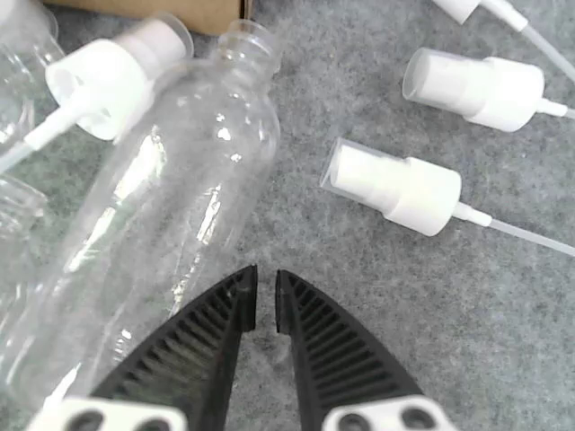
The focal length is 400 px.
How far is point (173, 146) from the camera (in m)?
0.136
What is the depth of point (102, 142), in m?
0.138
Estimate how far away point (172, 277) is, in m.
0.136
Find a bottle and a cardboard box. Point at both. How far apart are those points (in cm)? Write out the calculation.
Bottle: pixel (171, 201), depth ≈ 13.6 cm
Cardboard box: pixel (208, 17), depth ≈ 13.7 cm
Offset across the image ≈ 6.3 cm
Depth offset = 13.7 - 13.6 = 0.1 cm
Distance = sqrt(offset across the image^2 + depth offset^2) = sqrt(6.3^2 + 0.1^2) = 6.3 cm
